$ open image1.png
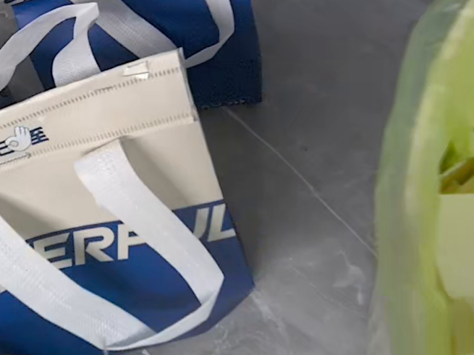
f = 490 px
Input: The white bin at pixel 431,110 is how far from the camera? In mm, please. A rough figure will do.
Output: The depth of the white bin at pixel 431,110 is 144 mm.
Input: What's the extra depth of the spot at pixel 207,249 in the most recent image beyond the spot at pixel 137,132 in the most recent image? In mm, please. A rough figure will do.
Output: Subtracting the depth of the spot at pixel 137,132 in the most recent image from that of the spot at pixel 207,249 in the most recent image gives 57 mm.
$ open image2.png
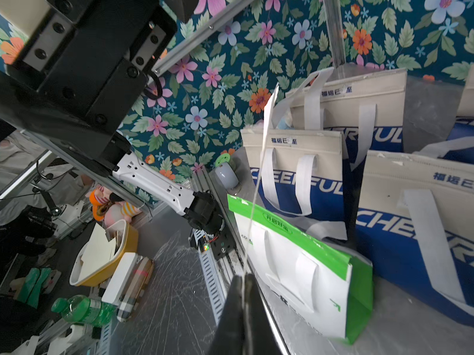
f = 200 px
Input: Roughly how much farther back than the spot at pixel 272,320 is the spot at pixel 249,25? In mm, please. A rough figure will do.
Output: The additional distance from the camera to the spot at pixel 249,25, beyond the spot at pixel 272,320, is 213 mm.
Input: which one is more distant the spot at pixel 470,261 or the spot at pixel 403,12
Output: Depth comparison of the spot at pixel 470,261 and the spot at pixel 403,12: the farther is the spot at pixel 403,12.
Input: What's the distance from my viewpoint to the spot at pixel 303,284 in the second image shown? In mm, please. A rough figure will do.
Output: The depth at the spot at pixel 303,284 in the second image shown is 266 mm.
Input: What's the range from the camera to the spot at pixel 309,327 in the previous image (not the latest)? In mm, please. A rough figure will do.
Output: The estimated depth of the spot at pixel 309,327 in the previous image (not the latest) from the camera is 420 mm.
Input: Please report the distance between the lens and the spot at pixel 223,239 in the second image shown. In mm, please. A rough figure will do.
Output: The distance between the lens and the spot at pixel 223,239 in the second image shown is 598 mm.
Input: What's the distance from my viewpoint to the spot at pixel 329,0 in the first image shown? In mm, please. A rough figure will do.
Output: The estimated depth of the spot at pixel 329,0 in the first image shown from the camera is 507 mm.
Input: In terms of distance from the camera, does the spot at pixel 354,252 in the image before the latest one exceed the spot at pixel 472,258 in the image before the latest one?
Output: yes
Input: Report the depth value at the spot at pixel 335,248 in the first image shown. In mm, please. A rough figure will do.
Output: The spot at pixel 335,248 in the first image shown has a depth from the camera of 436 mm.
